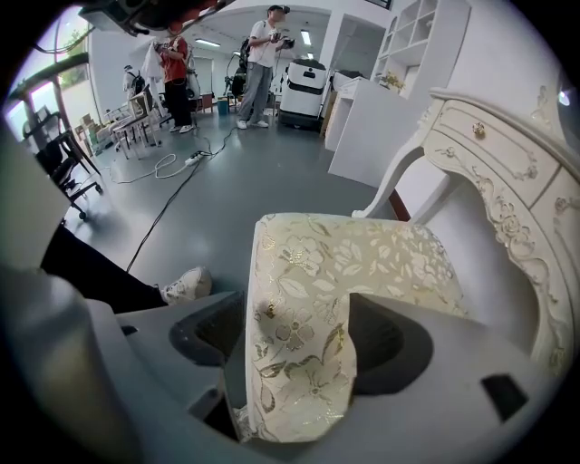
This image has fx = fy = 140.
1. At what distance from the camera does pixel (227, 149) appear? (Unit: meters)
About 1.175 m from the camera.
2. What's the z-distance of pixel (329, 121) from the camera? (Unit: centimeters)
It's 157.9 cm away.
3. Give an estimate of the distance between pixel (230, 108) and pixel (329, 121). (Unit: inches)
About 96.4 in apart.
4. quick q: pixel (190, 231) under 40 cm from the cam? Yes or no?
No.
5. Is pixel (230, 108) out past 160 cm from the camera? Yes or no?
Yes.
